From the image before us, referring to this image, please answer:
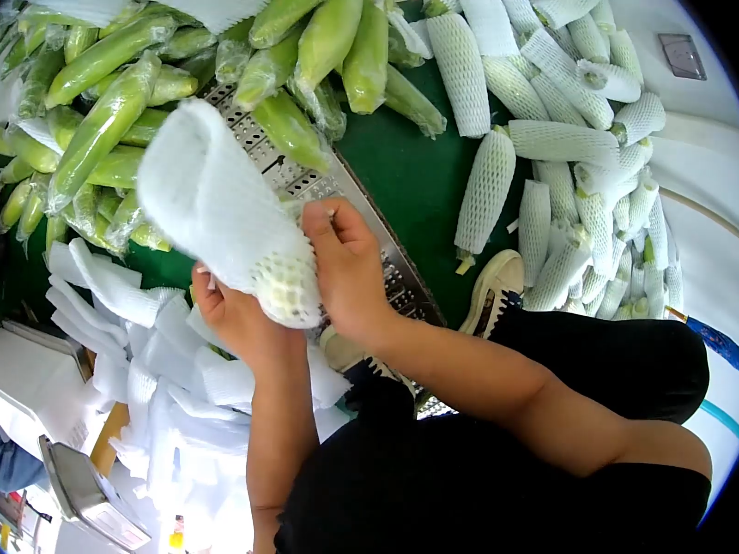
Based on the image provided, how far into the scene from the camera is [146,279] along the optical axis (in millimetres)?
389

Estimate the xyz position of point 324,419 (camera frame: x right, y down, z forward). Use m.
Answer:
(-0.076, 0.258, 0.465)

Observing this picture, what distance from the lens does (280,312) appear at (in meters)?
0.200

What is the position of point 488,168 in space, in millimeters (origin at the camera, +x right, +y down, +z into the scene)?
(195, -172, 406)

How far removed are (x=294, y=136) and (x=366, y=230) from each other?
180 mm

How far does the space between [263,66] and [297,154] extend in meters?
0.135

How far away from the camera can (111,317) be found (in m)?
0.370

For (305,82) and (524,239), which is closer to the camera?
(305,82)

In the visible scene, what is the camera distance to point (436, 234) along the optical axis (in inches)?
19.38

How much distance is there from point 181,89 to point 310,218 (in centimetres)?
24.0

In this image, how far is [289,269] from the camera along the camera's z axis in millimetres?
200

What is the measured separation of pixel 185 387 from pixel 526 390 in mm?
527

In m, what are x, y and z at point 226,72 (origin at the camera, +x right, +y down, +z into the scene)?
(-0.146, -0.220, 0.215)

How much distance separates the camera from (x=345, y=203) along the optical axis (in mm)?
245

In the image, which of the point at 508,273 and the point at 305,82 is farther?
the point at 508,273

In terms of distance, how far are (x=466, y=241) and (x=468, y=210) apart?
2.03 inches

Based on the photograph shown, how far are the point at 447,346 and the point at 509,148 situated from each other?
0.348m

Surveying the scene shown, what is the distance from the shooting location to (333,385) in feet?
1.496

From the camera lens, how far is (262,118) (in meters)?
0.309

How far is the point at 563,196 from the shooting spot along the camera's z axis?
44.2 cm
